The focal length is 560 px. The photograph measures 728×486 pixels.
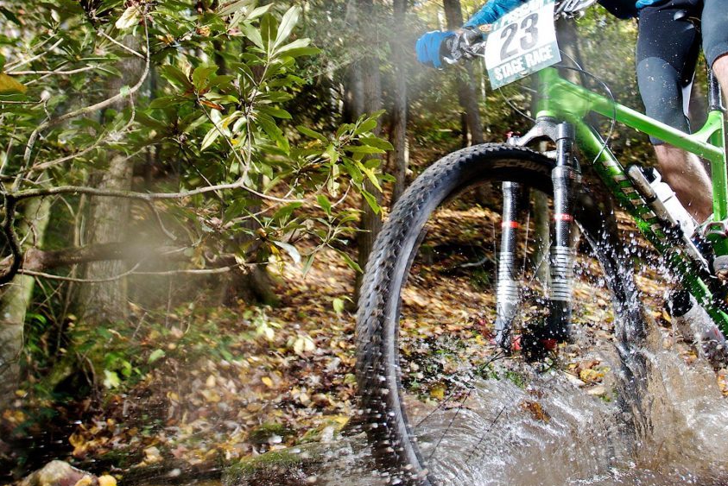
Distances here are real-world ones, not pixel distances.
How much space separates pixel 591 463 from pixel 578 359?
14.0 inches

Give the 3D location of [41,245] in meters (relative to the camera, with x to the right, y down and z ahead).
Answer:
(-1.58, 0.01, 2.83)

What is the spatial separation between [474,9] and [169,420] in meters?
8.64

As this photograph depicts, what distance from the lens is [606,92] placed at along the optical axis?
195 cm

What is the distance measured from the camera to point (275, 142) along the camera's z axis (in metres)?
2.01

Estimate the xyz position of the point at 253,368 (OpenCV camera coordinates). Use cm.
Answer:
(-69, 79, 354)

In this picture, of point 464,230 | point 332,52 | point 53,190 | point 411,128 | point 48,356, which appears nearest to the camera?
point 53,190

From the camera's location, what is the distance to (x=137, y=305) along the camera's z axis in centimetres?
376

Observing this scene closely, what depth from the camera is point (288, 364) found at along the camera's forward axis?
3.63m

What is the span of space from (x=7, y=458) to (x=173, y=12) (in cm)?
201

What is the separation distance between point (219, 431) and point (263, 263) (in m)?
1.16

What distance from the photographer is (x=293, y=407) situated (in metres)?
3.12

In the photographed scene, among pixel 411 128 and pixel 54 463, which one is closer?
pixel 54 463

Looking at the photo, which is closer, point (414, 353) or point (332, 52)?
point (414, 353)

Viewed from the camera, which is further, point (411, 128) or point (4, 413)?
point (411, 128)

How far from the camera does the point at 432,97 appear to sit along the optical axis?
311 inches

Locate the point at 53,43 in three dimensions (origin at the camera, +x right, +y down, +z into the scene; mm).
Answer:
(-1171, -754, 2197)

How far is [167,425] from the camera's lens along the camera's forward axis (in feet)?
9.50

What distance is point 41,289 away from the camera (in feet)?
9.75

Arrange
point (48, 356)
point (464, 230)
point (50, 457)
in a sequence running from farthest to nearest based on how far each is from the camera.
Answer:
point (48, 356), point (50, 457), point (464, 230)

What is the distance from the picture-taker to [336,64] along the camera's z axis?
5.13 meters

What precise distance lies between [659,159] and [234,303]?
313cm

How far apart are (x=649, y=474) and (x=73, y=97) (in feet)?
11.7
